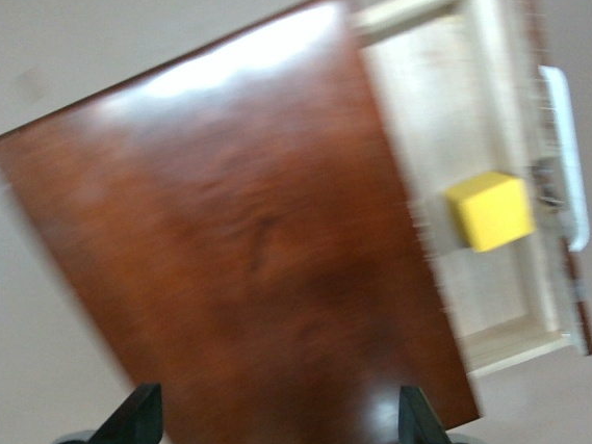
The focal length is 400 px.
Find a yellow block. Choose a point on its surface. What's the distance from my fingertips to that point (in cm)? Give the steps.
Where the fingertips would meet: at (281, 395), depth ≈ 16.4 cm
Yellow block: at (489, 207), depth ≈ 32.4 cm
Forward = object depth - fingertip depth = 32.4 - 16.4 = 16.0 cm
Right of the fingertips ≈ 15.7 cm
Down from the fingertips ≈ -9.1 cm
Total distance = sqrt(forward^2 + right^2 + down^2) = sqrt(16.0^2 + 15.7^2 + (-9.1)^2) = 24.2 cm
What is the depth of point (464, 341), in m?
0.407
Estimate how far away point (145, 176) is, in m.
0.265
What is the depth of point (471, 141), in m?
0.354
